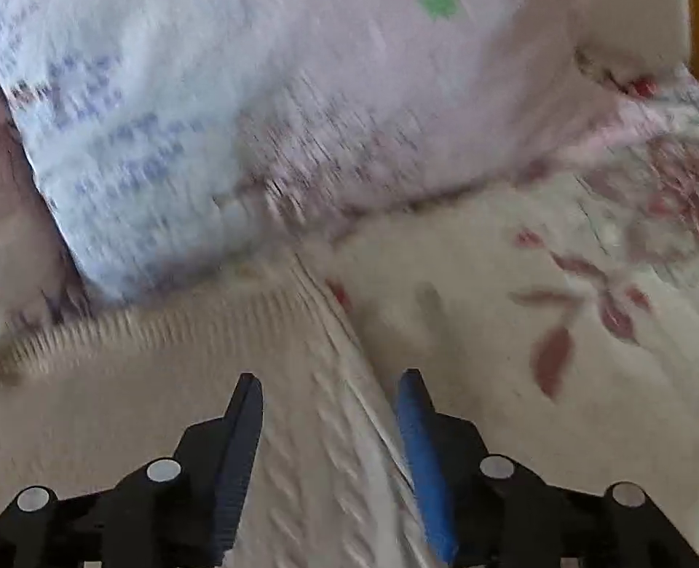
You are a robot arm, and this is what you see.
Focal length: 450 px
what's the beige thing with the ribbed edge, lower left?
A knitted garment or blanket
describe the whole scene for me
The gripper's two dark fingers are open over a bed or similar surface covered in cream fabric with reddish flowers and leaves. A beige cable-knit item lies on the left, and pale blue and pink patterned pillows sit behind it. The picture is a bit blurry.
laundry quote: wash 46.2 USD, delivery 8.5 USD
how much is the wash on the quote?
The wash is 46.2 USD.
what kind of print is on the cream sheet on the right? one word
Floral
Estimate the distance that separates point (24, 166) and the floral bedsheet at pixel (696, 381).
Around 44.5 cm.
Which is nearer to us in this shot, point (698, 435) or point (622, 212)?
The nearer one is point (698, 435).
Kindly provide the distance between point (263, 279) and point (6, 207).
Around 21.4 cm.
